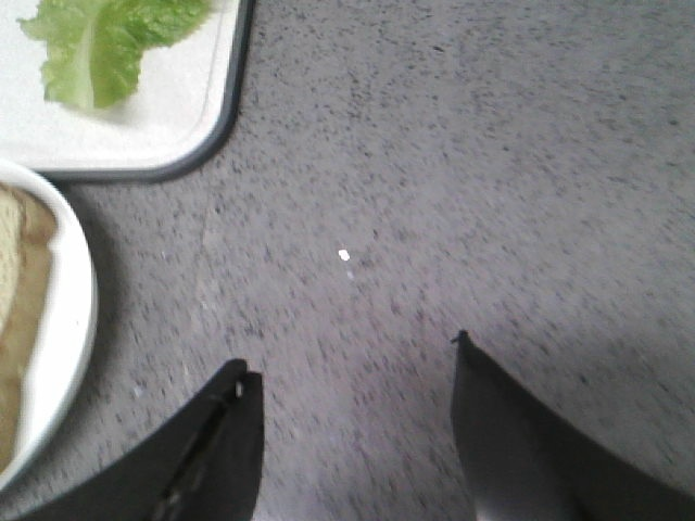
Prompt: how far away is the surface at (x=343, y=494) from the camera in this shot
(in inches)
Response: 8.6in.

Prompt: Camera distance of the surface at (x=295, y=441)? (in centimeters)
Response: 22.9cm.

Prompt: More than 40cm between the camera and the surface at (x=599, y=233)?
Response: No.

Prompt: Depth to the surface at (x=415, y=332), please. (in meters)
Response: 0.241m.

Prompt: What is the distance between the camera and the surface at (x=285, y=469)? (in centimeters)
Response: 22.6cm.

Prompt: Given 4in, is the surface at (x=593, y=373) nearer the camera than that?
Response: No.

